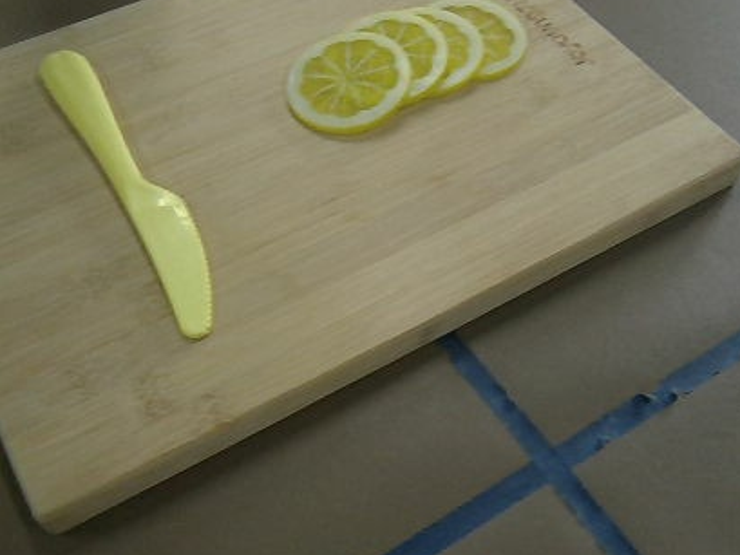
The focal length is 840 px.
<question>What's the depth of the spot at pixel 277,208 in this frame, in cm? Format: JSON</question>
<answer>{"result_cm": 36}</answer>
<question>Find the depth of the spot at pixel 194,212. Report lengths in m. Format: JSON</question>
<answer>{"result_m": 0.36}</answer>
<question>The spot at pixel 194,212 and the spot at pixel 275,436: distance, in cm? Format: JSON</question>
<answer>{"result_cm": 10}</answer>
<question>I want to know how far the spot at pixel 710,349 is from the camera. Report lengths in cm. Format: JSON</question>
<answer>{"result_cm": 34}</answer>
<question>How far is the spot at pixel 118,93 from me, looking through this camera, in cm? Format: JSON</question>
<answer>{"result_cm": 40}</answer>
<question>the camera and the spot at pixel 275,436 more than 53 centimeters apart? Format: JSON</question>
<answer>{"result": false}</answer>
